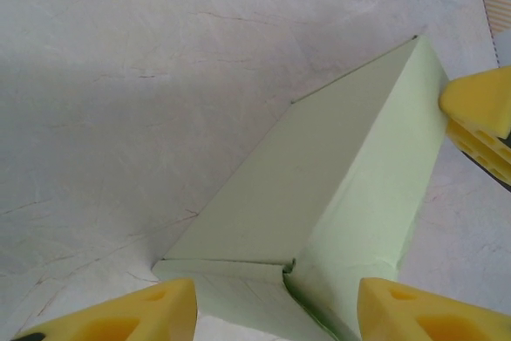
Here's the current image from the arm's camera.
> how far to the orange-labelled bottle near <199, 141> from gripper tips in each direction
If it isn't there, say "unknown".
unknown
